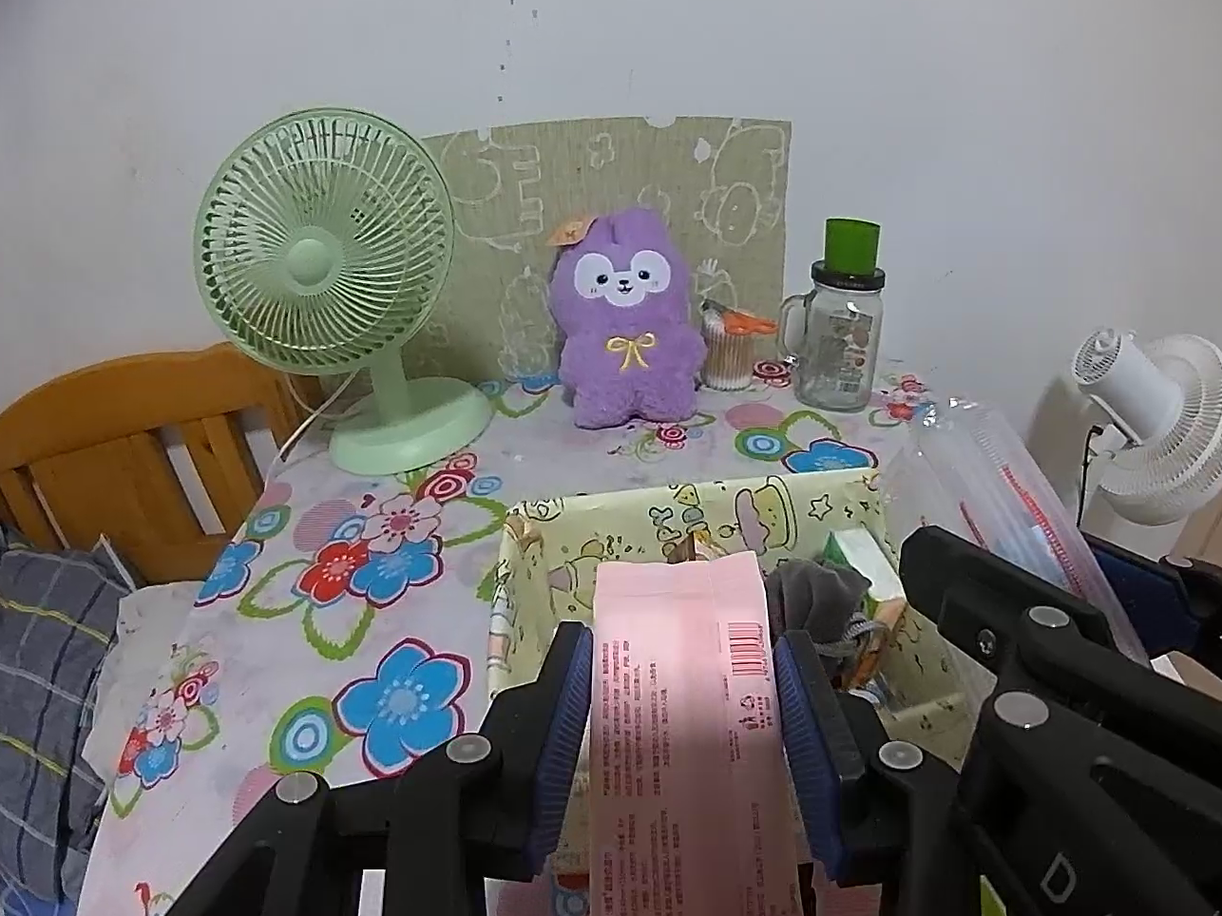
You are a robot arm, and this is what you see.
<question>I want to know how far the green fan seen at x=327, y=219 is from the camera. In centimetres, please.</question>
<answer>32.3 cm.</answer>
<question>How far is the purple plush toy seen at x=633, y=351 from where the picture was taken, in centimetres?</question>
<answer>51.7 cm.</answer>
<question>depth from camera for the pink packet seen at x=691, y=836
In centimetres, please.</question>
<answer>9.3 cm.</answer>
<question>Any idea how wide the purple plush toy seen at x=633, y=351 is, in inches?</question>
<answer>4.8 in.</answer>
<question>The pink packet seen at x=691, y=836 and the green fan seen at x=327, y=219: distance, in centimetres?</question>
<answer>42.2 cm.</answer>
